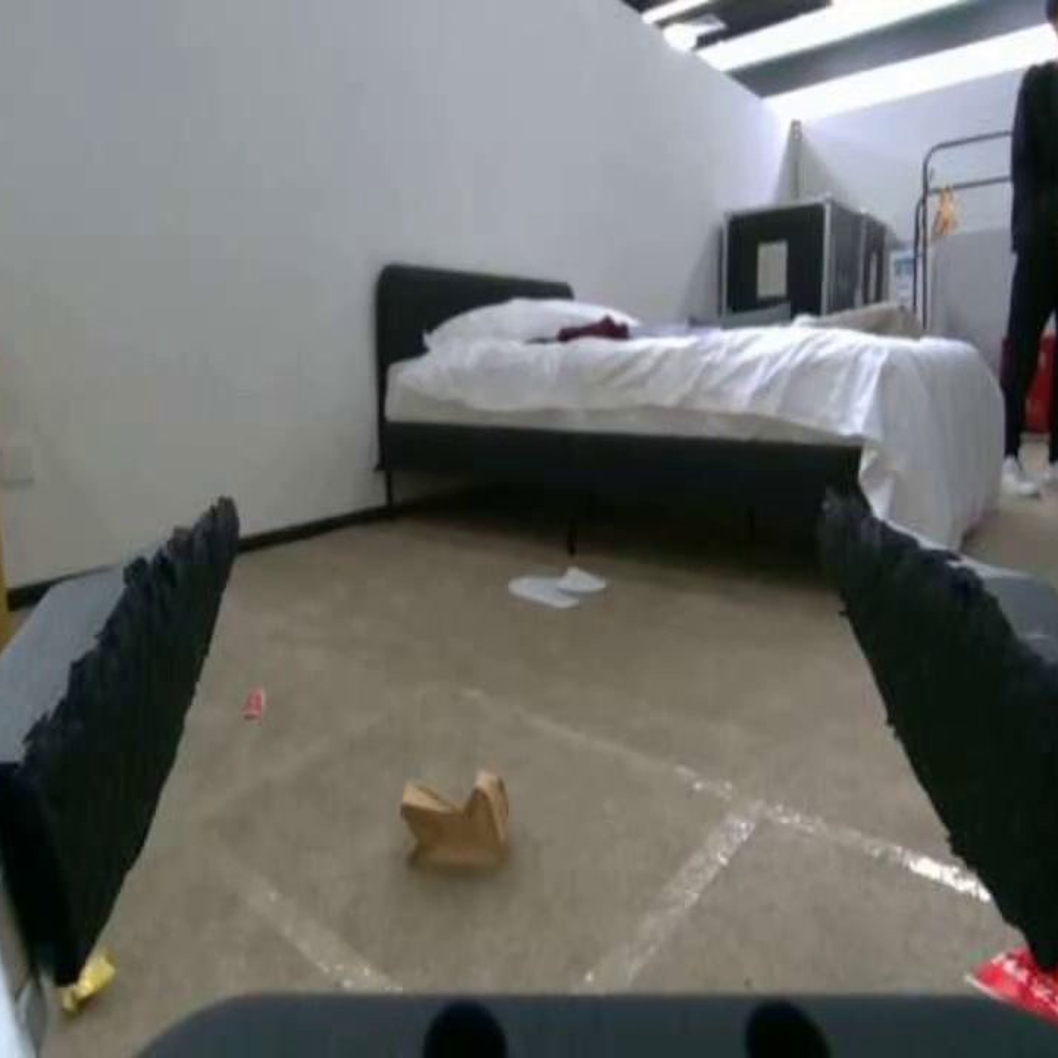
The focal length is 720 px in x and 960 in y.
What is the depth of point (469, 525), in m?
3.03
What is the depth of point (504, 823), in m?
1.02
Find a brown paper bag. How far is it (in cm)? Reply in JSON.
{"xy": [456, 823], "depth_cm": 96.8}
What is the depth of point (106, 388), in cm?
227.3
